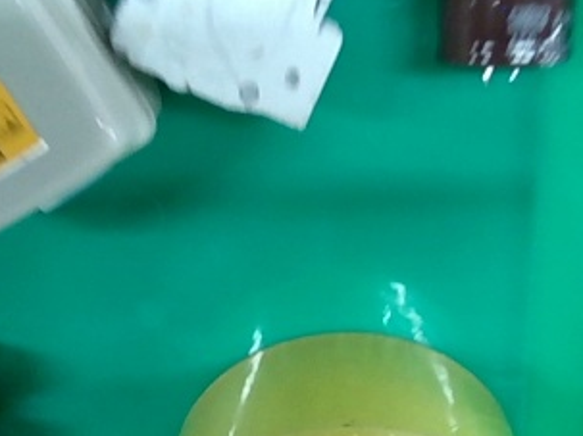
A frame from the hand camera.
1. Give the depth of the point at (231, 250) relative to the camera. Answer in centimeters. Round it.
20 centimeters
2. From where the camera stands, is the point at (343, 72) or the point at (62, 68) closer?
the point at (62, 68)
3. what depth is the point at (101, 231) at
Answer in centimeters. Round it.
20 centimeters
4. What's the camera's distance to the point at (37, 408) (centimeters)? Round it.
22 centimeters
5. Give the depth of the point at (443, 269) relative to the camera. Answer in centimeters. Round it.
20 centimeters
6. Depth reading at the point at (210, 379) (centimeters)? Round it.
22 centimeters
